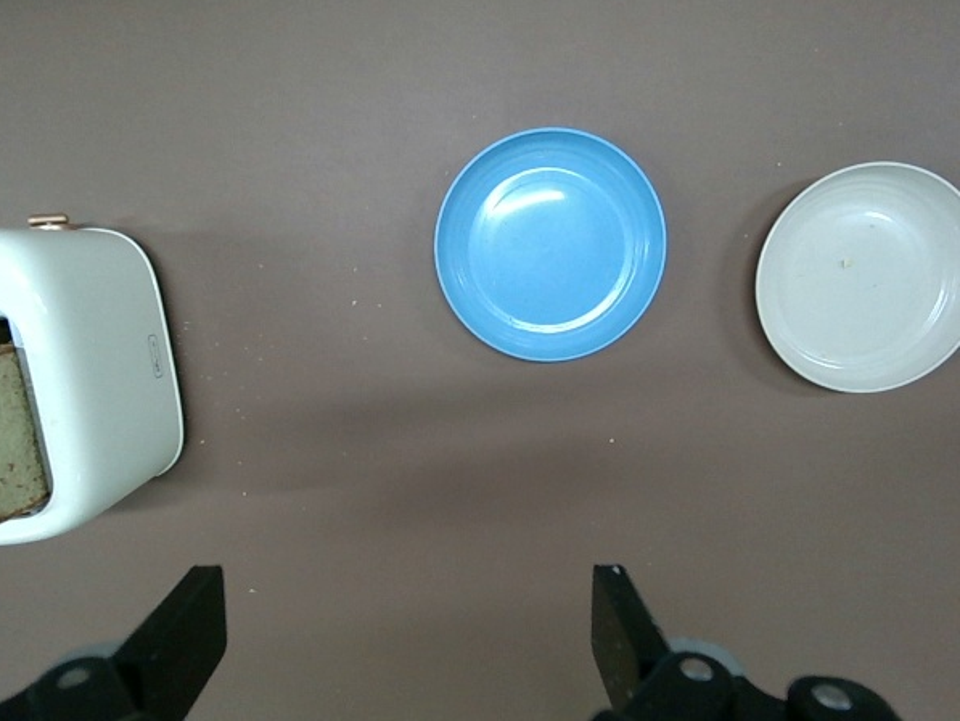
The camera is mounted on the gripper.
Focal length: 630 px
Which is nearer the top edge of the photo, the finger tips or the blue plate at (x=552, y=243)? The blue plate at (x=552, y=243).
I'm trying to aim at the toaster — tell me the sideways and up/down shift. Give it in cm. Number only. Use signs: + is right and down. (-24.9, -2.0)
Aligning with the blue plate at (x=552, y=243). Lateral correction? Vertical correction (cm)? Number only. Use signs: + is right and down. (9.9, -11.4)
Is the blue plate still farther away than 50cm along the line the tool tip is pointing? No.
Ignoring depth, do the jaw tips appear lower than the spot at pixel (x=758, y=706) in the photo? No.
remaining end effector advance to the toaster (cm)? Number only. 28.4
